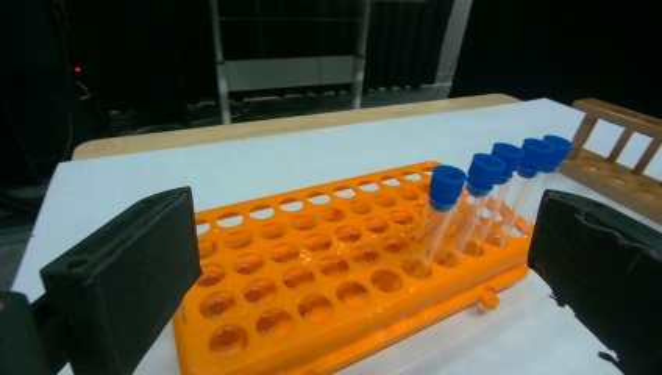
Q: Left or right: which way does the blue cap at pixel (448, 177) travel to reach the orange rack at pixel (305, 299) in this shot?
A: Left
Q: In the image, is the blue cap at pixel (448, 177) up or down from the orange rack at pixel (305, 299)?
A: Up
Q: Quick check: is the blue cap at pixel (448, 177) more than 30 mm wide? Answer yes or no.
A: No
